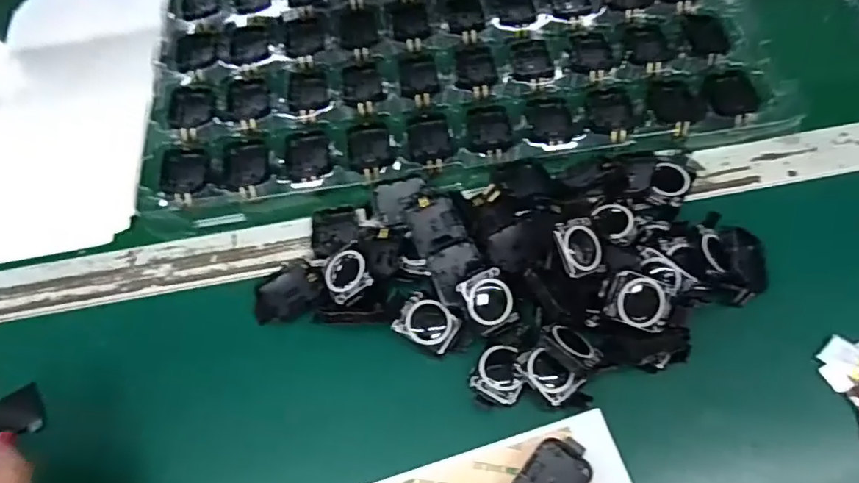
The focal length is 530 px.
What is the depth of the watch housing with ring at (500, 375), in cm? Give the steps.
Edge pixels: (498, 344), (498, 406)
True size ≈ 3.7 cm
Apparent size = 406 − 344 = 62 px
Distance = focal length × true size ÷ apparent size = 530 × 3.7 ÷ 62 = 31.6 cm
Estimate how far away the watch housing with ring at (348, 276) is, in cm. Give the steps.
Edge pixels: (336, 253), (356, 298)
True size ≈ 3.2 cm
Apparent size = √((356 − 336)² + (298 − 253)²) = 49 px
Distance = focal length × true size ÷ apparent size = 530 × 3.2 ÷ 49 = 34.6 cm
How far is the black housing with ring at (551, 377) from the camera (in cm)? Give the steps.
Edge pixels: (523, 353), (571, 400)
True size ≈ 4.0 cm
Apparent size = √((571 − 523)² + (400 − 353)²) = 67 px
Distance = focal length × true size ÷ apparent size = 530 × 4.0 ÷ 67 = 31.6 cm
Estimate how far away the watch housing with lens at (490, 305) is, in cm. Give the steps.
Edge pixels: (473, 274), (502, 327)
True size ≈ 3.6 cm
Apparent size = √((502 − 473)² + (327 − 274)²) = 60 px
Distance = focal length × true size ÷ apparent size = 530 × 3.6 ÷ 60 = 31.8 cm
